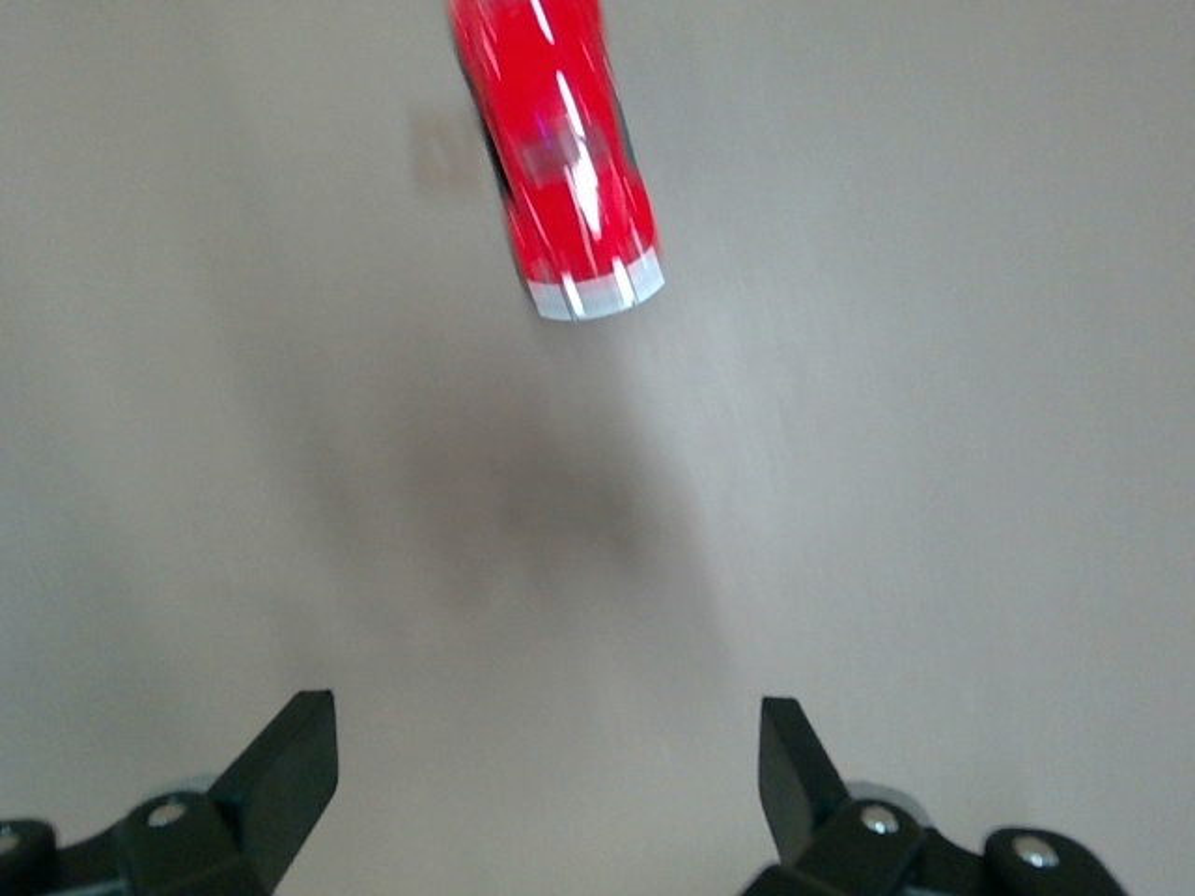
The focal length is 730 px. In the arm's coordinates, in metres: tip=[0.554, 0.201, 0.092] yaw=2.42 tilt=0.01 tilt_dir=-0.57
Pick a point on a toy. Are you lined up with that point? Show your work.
Toy: pixel (533, 55)
Going straight down, the gripper lands at: (571, 583)
Offset right in the picture ≈ -0.007 m
Offset up in the picture ≈ 0.170 m
Picture right, in the arm's axes = (cos(yaw), sin(yaw)) = (cos(2.42), sin(2.42)) = (-0.751, 0.661)
Picture up, in the arm's axes = (-sin(yaw), cos(yaw)) = (-0.661, -0.751)
Move = offset right * picture right + offset up * picture up = -0.007 * (-0.751, 0.661) + 0.170 * (-0.661, -0.751) = (-0.107, -0.132) m
Goal = tip + move = (0.554, 0.201) + (-0.107, -0.132) = (0.447, 0.069) m
Length of the move = sqrt((-0.107)^2 + (-0.132)^2) = 0.170 m
Lined up (within 0.02 m)? 0.170 >= 0.02, so no
